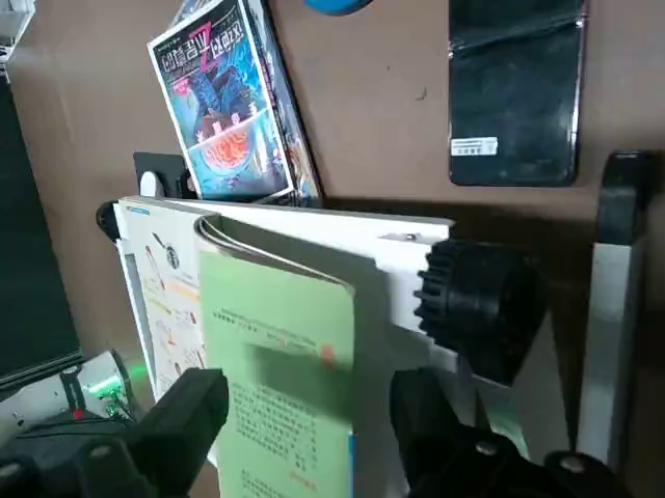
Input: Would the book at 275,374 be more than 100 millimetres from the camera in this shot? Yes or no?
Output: yes
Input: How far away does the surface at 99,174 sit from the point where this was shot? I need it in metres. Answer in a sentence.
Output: The range from the camera to the surface at 99,174 is 0.91 metres.
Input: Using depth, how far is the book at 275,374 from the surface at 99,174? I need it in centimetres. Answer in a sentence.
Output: The straight-line distance between the book at 275,374 and the surface at 99,174 is 92 centimetres.
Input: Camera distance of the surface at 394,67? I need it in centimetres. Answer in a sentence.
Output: Looking through the camera, the surface at 394,67 is about 29 centimetres away.
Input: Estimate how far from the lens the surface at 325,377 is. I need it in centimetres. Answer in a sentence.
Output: In camera coordinates, the surface at 325,377 has a depth of 16 centimetres.
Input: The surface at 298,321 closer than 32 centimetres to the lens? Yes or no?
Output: yes
